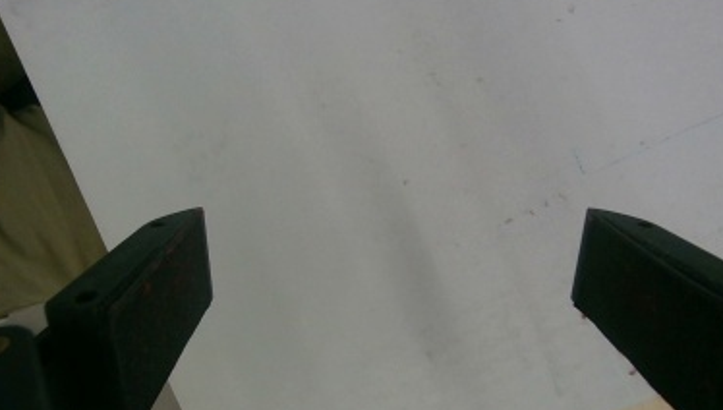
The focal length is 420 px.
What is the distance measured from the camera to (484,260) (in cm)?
21.8

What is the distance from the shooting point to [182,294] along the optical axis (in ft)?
0.270

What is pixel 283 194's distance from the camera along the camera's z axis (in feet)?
0.724

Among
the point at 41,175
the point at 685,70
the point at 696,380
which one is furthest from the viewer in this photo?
the point at 41,175

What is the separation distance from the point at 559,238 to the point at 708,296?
159 millimetres

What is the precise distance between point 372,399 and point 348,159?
127 millimetres

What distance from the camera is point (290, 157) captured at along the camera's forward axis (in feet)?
0.720

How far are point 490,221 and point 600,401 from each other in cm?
10.9

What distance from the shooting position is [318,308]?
22.3cm

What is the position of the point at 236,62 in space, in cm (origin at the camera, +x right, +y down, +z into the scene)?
(-6.6, -7.5, 21.9)

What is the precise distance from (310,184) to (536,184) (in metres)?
0.116

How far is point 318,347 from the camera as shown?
22.3cm

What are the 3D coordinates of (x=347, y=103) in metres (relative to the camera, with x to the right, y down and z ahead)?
(-0.008, -0.053, 0.217)

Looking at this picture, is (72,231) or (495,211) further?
(72,231)

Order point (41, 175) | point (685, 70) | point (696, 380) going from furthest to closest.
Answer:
point (41, 175) > point (685, 70) > point (696, 380)

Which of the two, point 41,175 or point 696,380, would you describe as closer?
point 696,380

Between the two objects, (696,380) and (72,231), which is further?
(72,231)

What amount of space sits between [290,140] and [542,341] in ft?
0.547

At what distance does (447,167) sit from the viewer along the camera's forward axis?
8.54 inches

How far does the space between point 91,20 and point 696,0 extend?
31.1 cm

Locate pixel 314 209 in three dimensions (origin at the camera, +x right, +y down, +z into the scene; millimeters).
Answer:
(-25, 2, 220)

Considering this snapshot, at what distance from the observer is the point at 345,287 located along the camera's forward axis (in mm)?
222

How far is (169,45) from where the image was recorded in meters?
0.220
